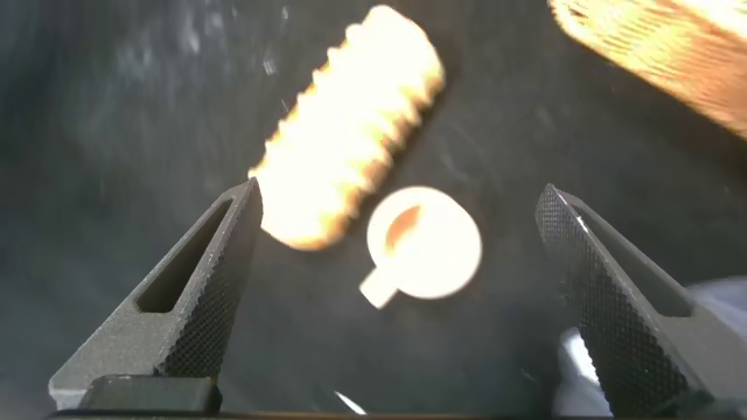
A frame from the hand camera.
the small cup @ (423,244) width (real): 61mm
